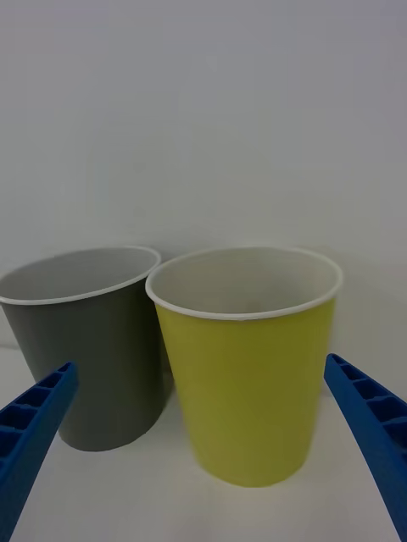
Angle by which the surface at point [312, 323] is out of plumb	11°
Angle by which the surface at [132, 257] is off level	66°
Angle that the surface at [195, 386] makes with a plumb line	6°
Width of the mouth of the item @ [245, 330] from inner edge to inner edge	7.5 inches
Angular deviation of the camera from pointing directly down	70°
